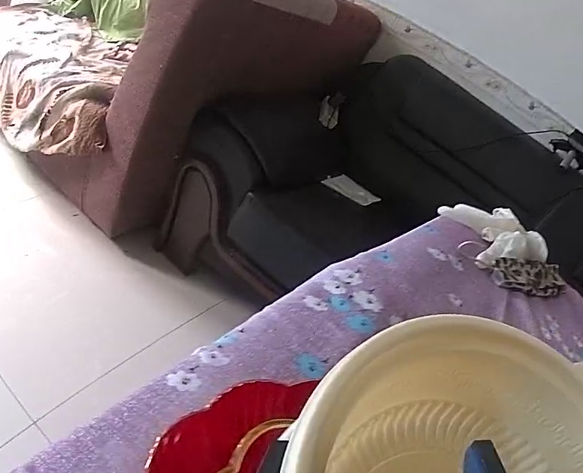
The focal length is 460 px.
Answer this for the image: pixel x=313, y=472 closer to the camera than pixel x=83, y=76? Return a boolean. -> True
Find the distance between pixel x=477, y=157 and the camera. Report lengths in meters. Reply in plain English. -> Roughly 1.49 m.
What's the depth to pixel x=487, y=31, in meters? Reply in plain English. -> Depth: 1.61 m.
the depth at pixel x=501, y=136, in meters? Reply in plain English. -> That's 1.49 m.
How far into the scene is pixel x=473, y=201, counting from the camera, in meters? Reply in plain English. -> Its depth is about 1.48 m.
